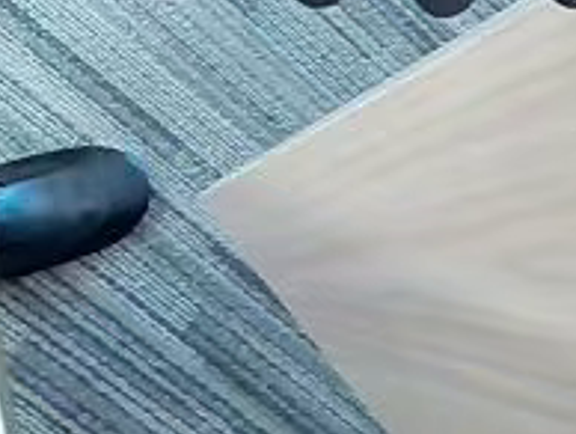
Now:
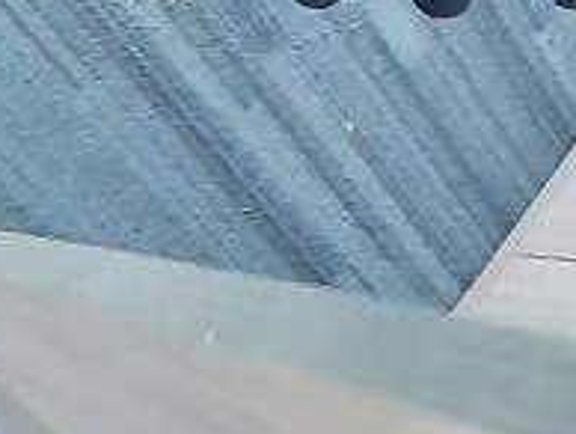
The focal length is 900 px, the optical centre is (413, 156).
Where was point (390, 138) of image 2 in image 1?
out of view
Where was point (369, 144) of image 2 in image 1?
out of view
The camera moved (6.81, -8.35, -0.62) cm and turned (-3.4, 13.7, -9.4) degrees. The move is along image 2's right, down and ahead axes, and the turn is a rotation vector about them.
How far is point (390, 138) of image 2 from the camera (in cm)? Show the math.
In image 1: out of view, so can't triangulate
Depth by eye: about 83.3 cm
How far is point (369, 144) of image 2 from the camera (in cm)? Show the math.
In image 1: out of view, so can't triangulate
Depth by eye: about 81.8 cm
